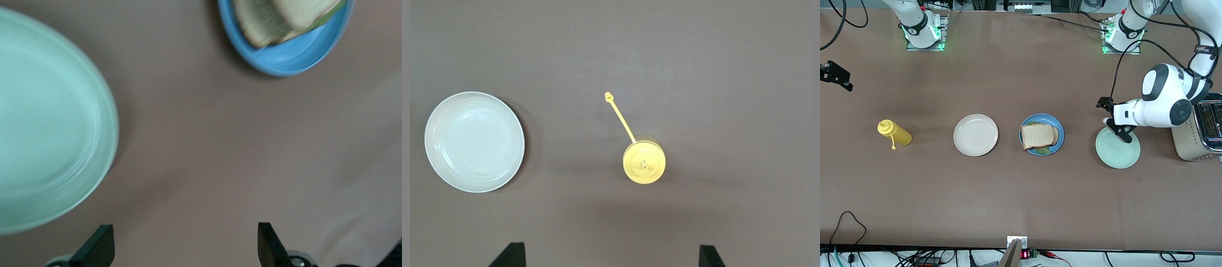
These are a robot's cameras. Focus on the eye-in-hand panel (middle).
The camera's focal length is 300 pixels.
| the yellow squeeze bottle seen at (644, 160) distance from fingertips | 25.9 centimetres |
